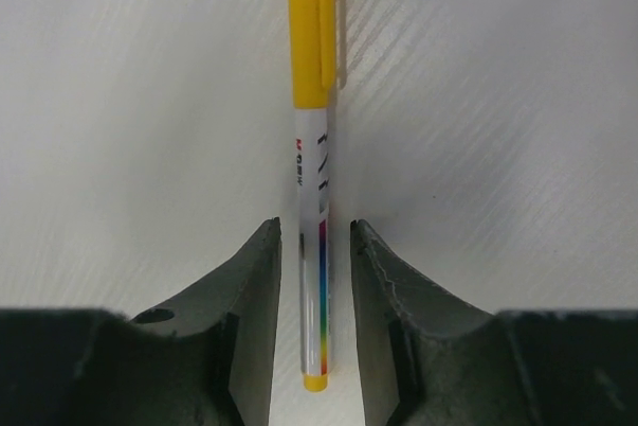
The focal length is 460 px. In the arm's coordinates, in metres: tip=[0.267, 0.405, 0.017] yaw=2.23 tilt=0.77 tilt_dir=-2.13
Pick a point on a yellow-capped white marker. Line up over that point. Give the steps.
Yellow-capped white marker: at (313, 164)
Spot straight below the gripper: (315, 227)
Gap right in the picture ≈ 0.001 m
Gap up in the picture ≈ 0.022 m
Picture right, in the arm's axes = (cos(yaw), sin(yaw)) = (cos(2.23), sin(2.23)) = (-0.612, 0.790)
Picture up, in the arm's axes = (-sin(yaw), cos(yaw)) = (-0.790, -0.612)
Move = gap right × picture right + gap up × picture up = 0.001 × (-0.612, 0.790) + 0.022 × (-0.790, -0.612) = (-0.018, -0.013) m
Goal = tip + move = (0.267, 0.405) + (-0.018, -0.013) = (0.249, 0.392) m
Length of the move = √((-0.018)² + (-0.013)²) = 0.022 m
Already lined up (within 0.02 m)? 0.022 ≥ 0.02, so no
